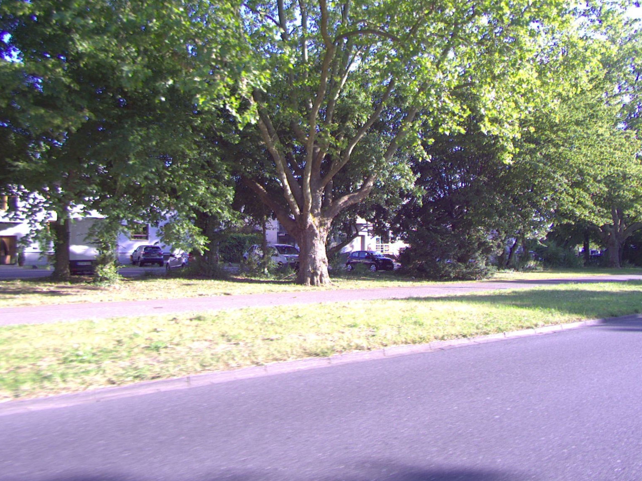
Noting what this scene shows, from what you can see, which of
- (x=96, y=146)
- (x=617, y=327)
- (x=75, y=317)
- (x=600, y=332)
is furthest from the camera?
(x=96, y=146)

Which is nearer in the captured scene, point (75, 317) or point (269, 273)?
point (75, 317)

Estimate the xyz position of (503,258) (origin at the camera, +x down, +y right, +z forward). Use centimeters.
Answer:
(132, 1392, 3253)

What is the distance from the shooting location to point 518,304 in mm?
10220

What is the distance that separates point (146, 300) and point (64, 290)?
12.8ft

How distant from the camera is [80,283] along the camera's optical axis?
13.3 meters

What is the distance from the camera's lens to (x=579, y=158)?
22.0 metres

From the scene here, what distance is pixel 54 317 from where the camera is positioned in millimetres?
6997

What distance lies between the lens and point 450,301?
1027cm

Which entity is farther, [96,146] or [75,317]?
[96,146]

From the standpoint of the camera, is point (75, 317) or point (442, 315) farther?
point (442, 315)

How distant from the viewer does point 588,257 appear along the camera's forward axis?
42.9 meters

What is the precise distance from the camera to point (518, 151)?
72.6ft

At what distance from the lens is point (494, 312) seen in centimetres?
915

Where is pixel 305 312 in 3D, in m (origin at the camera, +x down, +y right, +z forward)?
(1.37, -0.32, 8.17)

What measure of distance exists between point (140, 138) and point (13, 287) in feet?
20.3

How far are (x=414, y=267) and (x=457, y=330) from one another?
16853 mm

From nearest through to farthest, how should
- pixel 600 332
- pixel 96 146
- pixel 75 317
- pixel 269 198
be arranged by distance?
pixel 75 317 → pixel 600 332 → pixel 96 146 → pixel 269 198

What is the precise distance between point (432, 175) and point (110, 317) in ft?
71.5

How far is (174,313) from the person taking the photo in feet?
24.9

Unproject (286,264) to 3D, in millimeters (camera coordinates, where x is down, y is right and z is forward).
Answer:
(1173, -1740, 20355)

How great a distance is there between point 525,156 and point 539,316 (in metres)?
14.2

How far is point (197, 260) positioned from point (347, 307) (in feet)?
34.3
